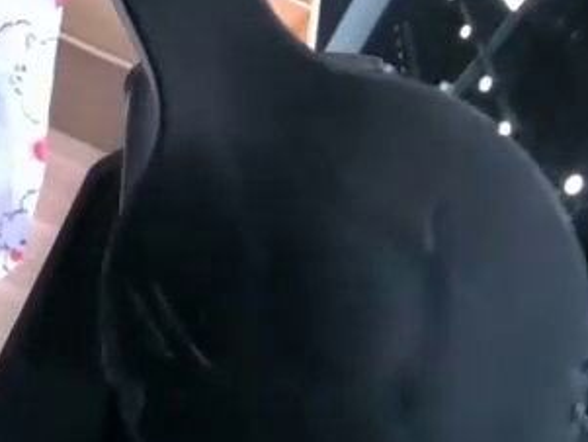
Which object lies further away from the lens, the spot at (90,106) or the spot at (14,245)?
spot at (90,106)

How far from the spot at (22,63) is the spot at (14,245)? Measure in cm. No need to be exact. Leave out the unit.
19

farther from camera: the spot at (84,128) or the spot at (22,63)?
spot at (84,128)

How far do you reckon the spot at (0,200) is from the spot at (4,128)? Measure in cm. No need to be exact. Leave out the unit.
8

